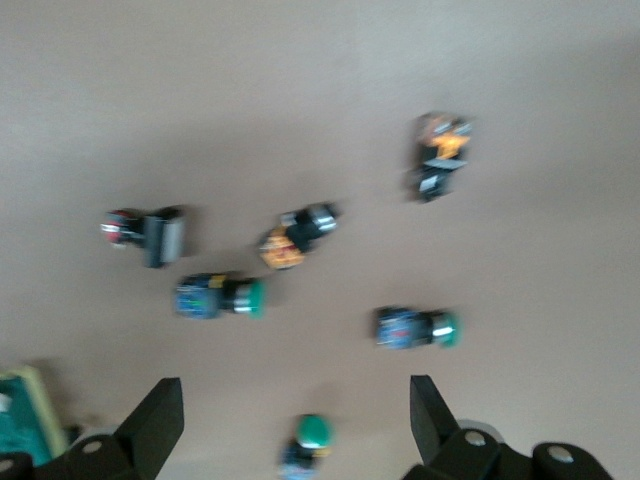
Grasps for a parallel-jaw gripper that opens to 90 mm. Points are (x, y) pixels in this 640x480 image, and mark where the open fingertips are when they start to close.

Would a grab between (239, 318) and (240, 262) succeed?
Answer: Yes

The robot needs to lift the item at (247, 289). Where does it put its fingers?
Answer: [[221, 265], [225, 316]]

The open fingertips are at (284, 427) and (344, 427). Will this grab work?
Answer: Yes

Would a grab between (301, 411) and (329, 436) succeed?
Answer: Yes

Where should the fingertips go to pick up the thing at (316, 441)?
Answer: [[279, 423], [349, 427]]

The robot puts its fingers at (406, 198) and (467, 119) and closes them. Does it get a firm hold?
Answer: Yes

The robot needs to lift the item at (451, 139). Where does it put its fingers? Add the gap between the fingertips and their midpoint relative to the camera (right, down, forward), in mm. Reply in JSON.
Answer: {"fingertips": [[411, 122], [456, 184]], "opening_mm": 72, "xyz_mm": [101, -79, 348]}

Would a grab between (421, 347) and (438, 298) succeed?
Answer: Yes

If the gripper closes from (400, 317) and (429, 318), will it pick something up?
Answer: No

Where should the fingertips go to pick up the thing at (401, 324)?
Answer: [[404, 352], [422, 292]]

